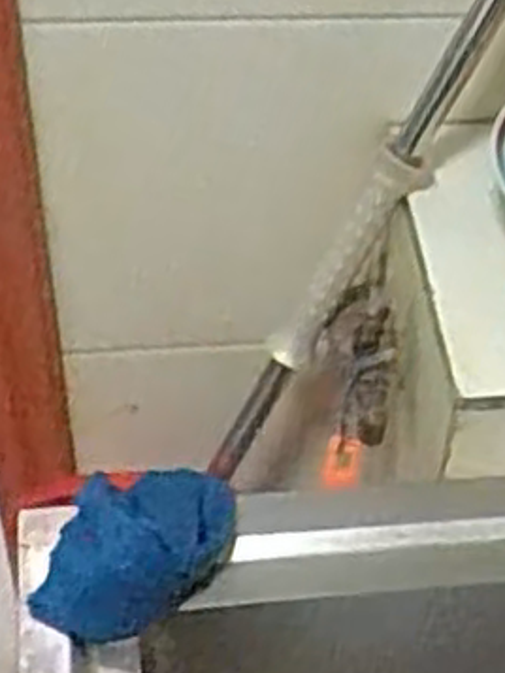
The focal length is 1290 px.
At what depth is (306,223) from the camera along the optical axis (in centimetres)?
102.1

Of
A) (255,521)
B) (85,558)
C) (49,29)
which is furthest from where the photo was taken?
(49,29)

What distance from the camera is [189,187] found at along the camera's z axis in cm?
100.8

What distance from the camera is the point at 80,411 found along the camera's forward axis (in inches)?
43.57

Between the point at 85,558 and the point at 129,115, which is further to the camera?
the point at 129,115

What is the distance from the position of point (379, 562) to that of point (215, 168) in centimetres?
35.7

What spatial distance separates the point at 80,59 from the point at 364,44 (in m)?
0.195

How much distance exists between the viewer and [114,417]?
3.633ft

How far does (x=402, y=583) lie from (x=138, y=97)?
0.405 metres

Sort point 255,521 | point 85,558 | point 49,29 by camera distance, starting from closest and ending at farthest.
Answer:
point 85,558
point 255,521
point 49,29

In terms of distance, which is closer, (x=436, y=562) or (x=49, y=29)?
(x=436, y=562)

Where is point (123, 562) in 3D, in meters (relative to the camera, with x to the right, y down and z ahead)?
(-0.072, 0.126, 0.716)

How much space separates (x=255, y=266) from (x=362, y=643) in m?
0.354

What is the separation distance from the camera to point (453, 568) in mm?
776

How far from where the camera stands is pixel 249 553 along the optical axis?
0.778 m

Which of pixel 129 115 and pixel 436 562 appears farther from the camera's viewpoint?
pixel 129 115

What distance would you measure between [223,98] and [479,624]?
0.415 m

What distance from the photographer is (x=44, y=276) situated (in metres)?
1.035

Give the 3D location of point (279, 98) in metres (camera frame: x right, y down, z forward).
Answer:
(0.020, -0.168, 0.942)

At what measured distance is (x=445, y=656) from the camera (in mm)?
816

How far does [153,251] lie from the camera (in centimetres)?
104.4

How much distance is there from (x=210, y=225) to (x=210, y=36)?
16.7 centimetres

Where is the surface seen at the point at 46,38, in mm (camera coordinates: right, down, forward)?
(-138, -199, 907)
